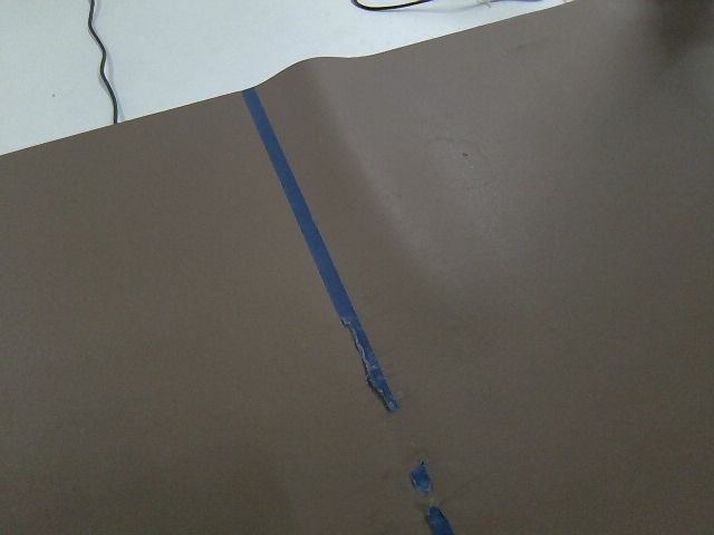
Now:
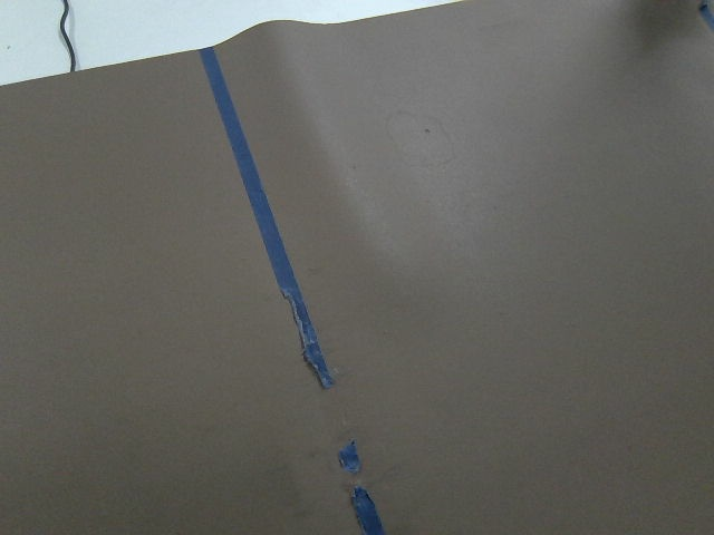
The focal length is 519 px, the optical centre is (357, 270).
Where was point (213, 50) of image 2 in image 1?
[255, 91]
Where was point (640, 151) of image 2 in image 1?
[675, 160]
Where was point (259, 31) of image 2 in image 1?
[298, 69]
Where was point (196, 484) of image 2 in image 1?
[279, 509]
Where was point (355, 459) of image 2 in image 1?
[426, 479]
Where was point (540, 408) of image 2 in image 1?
[599, 420]
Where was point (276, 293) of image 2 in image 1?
[336, 322]
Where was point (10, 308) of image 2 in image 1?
[91, 350]
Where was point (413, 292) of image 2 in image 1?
[466, 314]
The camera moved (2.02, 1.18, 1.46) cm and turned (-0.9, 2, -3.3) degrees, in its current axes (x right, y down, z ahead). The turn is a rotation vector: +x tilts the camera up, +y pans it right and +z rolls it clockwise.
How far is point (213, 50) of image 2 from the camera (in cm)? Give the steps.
In image 1: (255, 91)
Lens distortion: small
Without the rotation = (255, 91) rotated by (0.9, -2, 3.3) degrees = (246, 74)
Disparity in x = 246 - 213 = 33 px
Pixels from centre = 246 - 357 = -111 px
Depth = (focal length * move right - pixels from centre * move ahead) / disparity = (519 * 2.02 - (-111) * 1.46) / 33 = (1048.38 - (-162.06)) / 33 = 1210.44 / 33 = 36.7 cm
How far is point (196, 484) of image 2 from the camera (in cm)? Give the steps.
In image 1: (279, 509)
Lens distortion: small
Without the rotation = (279, 509) rotated by (0.9, -2, 3.3) degrees = (248, 495)
Disparity in x = 248 - 196 = 52 px
Pixels from centre = 248 - 357 = -109 px
Depth = (focal length * move right - pixels from centre * move ahead) / disparity = (519 * 2.02 - (-109) * 1.46) / 52 = (1048.38 - (-159.14)) / 52 = 1207.52 / 52 = 23.2 cm
